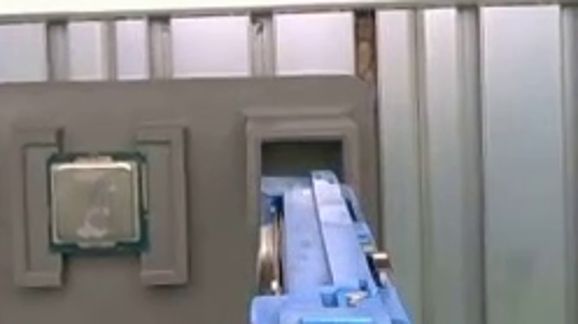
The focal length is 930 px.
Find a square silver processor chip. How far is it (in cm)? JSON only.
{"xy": [96, 213], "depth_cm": 34.0}
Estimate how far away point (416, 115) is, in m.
0.358
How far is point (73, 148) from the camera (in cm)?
34.6
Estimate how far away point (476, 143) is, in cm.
35.9
